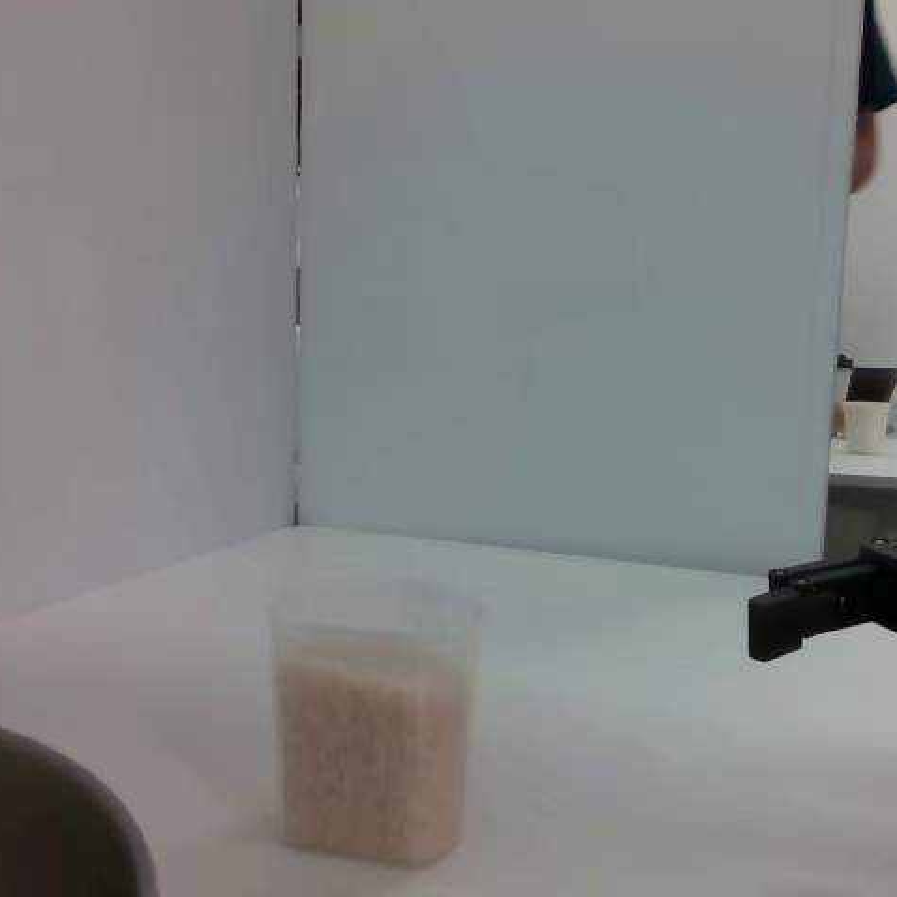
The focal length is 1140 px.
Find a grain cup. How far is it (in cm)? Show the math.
Position in the image: (374, 648)
Edge pixels: (279, 709), (468, 724)
Apparent size = √((468 − 279)² + (724 − 709)²) = 190 px
Physical size ≈ 6.0 cm
Depth = focal length × physical size ÷ apparent size = 1140 × 6.0 ÷ 190 = 36.0 cm
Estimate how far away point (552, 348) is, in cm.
79.7
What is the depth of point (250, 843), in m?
0.376
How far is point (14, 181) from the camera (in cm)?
60.1
